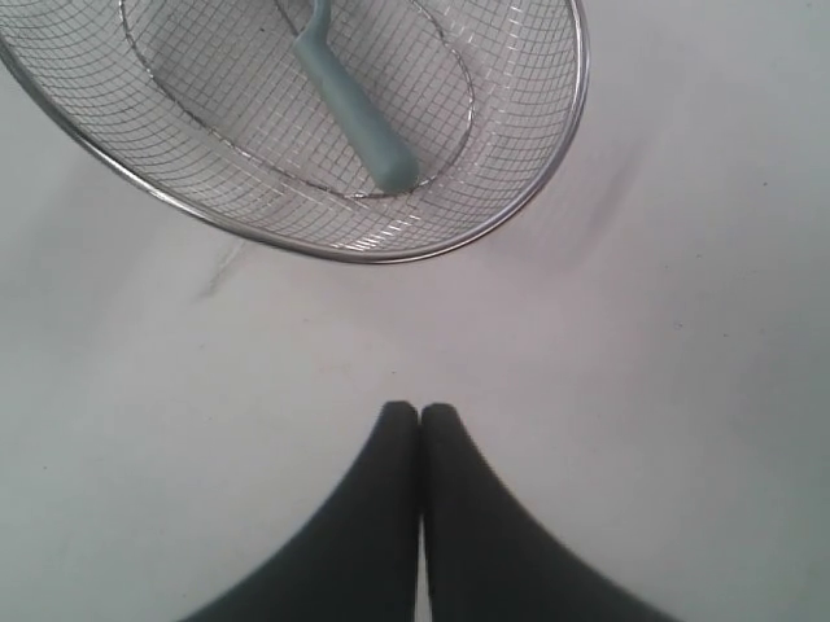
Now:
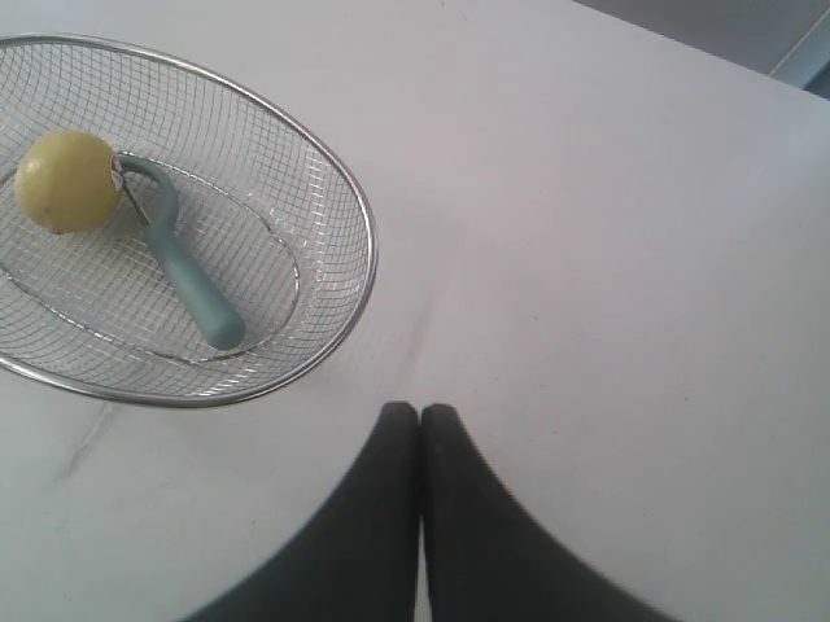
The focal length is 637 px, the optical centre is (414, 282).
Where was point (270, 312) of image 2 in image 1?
[435, 146]
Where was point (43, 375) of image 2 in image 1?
[185, 203]
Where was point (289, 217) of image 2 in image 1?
[469, 20]
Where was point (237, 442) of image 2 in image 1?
[391, 294]
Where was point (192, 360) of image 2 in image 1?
[347, 195]
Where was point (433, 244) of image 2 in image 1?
[653, 70]
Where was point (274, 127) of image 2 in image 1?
out of view
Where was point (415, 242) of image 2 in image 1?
[628, 66]
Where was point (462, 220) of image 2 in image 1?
[697, 38]
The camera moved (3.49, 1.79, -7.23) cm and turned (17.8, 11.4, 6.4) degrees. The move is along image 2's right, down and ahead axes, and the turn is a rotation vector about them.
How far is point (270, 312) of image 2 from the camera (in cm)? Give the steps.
In image 1: (435, 146)
Lens distortion: small
With the camera's turn undone = (435, 146) rotated by (-17.8, -11.4, -6.4) degrees = (303, 352)
Shift in y = 352 - 312 = 40 px
Pixels from centre = 352 - 282 = 70 px
Depth = (focal length * move down - pixels from centre * move ahead) / shift = (637 * 1.79 - 70 * (-7.23)) / 40 = (1140.23 - (-506.1)) / 40 = 1646.33 / 40 = 41.2 cm
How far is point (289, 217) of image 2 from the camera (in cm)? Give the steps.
In image 1: (469, 20)
Lens distortion: small
With the camera's turn undone = (469, 20) rotated by (-17.8, -11.4, -6.4) degrees = (325, 233)
Shift in x = 325 - 289 = 36 px
Pixels from centre = 325 - 414 = -89 px
Depth = (focal length * move right - pixels from centre * move ahead) / shift = (637 * 3.49 - (-89) * (-7.23)) / 36 = (2223.13 - 643.47) / 36 = 1579.66 / 36 = 43.9 cm
